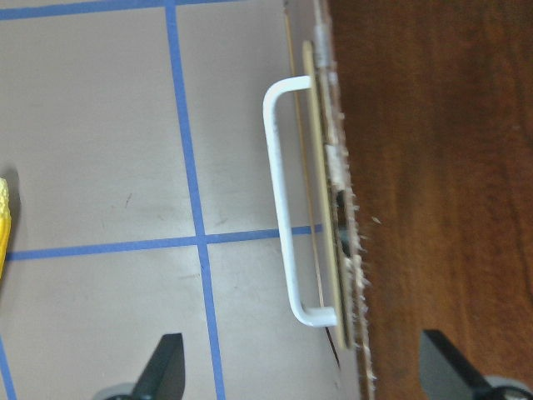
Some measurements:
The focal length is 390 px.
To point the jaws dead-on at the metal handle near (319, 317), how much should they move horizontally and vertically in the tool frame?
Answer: 2.2 centimetres right and 3.6 centimetres down.
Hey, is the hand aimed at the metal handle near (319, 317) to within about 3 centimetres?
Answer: Nope.
